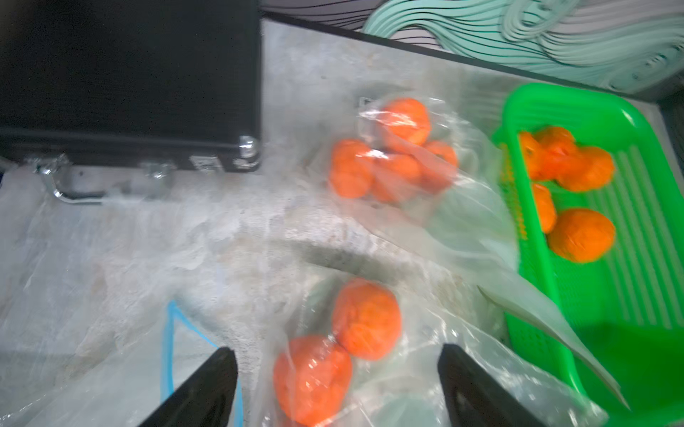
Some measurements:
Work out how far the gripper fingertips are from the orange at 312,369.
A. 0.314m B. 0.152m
B. 0.152m
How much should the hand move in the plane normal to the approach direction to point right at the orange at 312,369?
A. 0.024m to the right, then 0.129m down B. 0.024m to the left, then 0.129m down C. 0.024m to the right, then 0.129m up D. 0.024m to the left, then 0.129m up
B. 0.024m to the left, then 0.129m down
